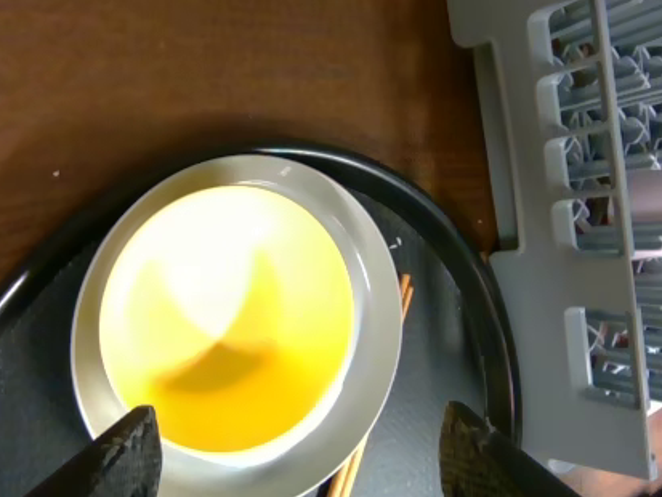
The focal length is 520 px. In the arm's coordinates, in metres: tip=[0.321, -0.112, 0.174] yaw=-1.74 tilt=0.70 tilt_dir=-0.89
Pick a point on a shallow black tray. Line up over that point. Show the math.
Shallow black tray: pixel (2, 433)
Where the gripper would land: (121, 331)
Gap right in the image ≈ -0.050 m
Gap up in the image ≈ -0.045 m
Image right, in the arm's axes = (cos(yaw), sin(yaw)) = (cos(-1.74), sin(-1.74)) = (-0.168, -0.986)
Image up, in the arm's axes = (-sin(yaw), cos(yaw)) = (0.986, -0.168)
Move = gap right · image right + gap up · image up = -0.050 · (-0.168, -0.986) + (-0.045) · (0.986, -0.168) = (-0.036, 0.057) m
Target = tip + move = (0.321, -0.112) + (-0.036, 0.057) = (0.285, -0.055) m
Length of the move = √((-0.036)² + 0.057²) = 0.067 m
Already lined up (within 0.02 m)? 0.067 ≥ 0.02, so no
